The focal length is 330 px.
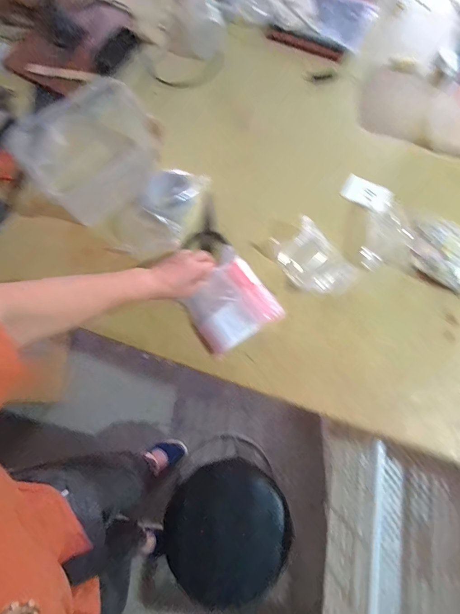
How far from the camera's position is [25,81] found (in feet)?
2.443

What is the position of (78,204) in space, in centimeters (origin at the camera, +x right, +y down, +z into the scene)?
(-30.7, -20.8, 66.6)

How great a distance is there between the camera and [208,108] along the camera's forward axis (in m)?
0.768

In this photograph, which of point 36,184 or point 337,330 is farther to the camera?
point 36,184

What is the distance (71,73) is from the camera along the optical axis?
775mm

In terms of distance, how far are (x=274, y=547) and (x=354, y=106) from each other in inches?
41.63

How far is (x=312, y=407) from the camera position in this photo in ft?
2.033

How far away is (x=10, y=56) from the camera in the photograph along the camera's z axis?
79.5cm

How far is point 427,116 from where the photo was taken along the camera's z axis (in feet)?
2.432

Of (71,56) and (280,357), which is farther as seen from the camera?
(71,56)

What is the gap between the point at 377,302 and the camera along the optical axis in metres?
0.649

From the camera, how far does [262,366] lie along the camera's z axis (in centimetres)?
62.8

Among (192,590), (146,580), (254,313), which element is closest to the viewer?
(254,313)

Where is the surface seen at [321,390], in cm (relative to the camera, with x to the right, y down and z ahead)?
(17.4, 15.9, 62.6)

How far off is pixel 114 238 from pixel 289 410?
0.979m

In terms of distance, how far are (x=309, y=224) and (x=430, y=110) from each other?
1.337 ft

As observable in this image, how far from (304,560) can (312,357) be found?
0.983 m

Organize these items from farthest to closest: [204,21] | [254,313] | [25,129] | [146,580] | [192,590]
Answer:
[146,580] > [204,21] > [192,590] > [25,129] > [254,313]

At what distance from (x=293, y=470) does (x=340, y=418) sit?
0.812 metres

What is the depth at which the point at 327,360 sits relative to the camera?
63.8 centimetres

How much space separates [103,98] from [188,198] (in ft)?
0.909

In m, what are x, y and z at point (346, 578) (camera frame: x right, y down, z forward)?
(0.261, 0.607, 0.737)

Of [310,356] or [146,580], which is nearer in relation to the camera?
[310,356]
